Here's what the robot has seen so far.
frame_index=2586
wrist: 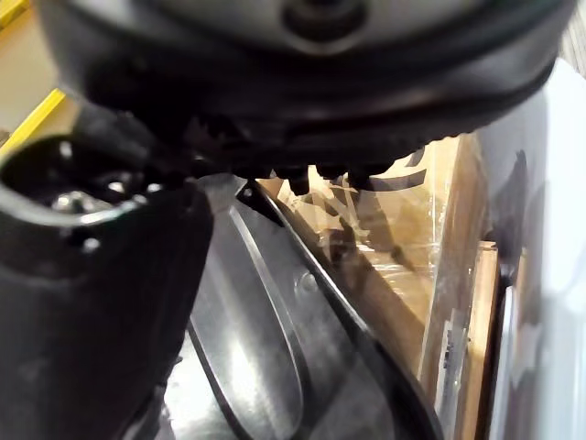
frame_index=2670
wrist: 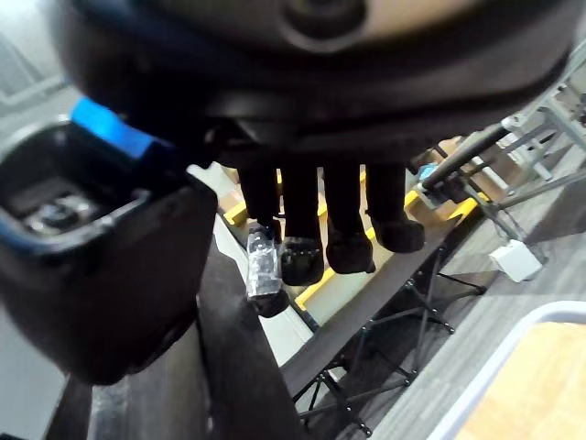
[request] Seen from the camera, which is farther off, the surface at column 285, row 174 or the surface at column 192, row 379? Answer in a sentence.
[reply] Depth comparison of the surface at column 285, row 174 and the surface at column 192, row 379: the farther is the surface at column 285, row 174.
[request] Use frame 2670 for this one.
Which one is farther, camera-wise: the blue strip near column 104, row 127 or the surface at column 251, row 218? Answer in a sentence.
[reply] Between the blue strip near column 104, row 127 and the surface at column 251, row 218, the greater distance from the camera belongs to the surface at column 251, row 218.
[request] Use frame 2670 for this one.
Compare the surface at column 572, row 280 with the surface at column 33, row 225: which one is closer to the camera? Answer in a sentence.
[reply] Of the two, the surface at column 572, row 280 and the surface at column 33, row 225, the one nearest the camera is the surface at column 33, row 225.
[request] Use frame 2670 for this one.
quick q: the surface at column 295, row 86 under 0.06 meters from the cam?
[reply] Yep.
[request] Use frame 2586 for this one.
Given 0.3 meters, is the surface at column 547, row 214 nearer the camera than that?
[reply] Yep.
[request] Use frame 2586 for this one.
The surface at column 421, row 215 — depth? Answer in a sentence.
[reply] The distance from the camera to the surface at column 421, row 215 comes out to 0.139 meters.
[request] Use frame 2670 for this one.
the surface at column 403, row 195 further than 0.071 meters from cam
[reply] Yep.
